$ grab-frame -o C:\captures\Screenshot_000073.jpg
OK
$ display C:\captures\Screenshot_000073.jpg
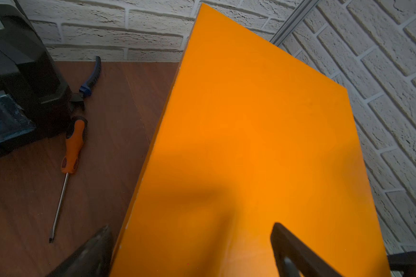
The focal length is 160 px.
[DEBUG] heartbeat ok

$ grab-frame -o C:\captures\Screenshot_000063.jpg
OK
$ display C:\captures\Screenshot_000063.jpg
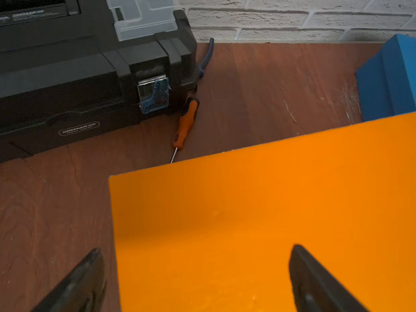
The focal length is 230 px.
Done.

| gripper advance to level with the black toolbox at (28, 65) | 19 centimeters. |
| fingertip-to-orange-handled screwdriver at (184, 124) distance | 33 centimeters. |
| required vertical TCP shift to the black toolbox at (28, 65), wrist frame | Up 3 centimeters. |
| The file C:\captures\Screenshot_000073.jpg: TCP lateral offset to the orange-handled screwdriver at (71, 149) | Left 21 centimeters. |
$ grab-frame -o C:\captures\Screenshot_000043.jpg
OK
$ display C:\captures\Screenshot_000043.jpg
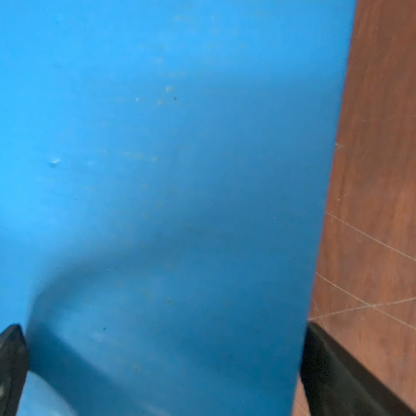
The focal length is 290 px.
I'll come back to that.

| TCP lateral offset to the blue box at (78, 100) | Left 3 centimeters. |
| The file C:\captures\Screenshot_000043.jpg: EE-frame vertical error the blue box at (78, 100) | Up 7 centimeters. |
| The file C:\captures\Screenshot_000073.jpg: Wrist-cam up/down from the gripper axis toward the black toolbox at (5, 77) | Up. |
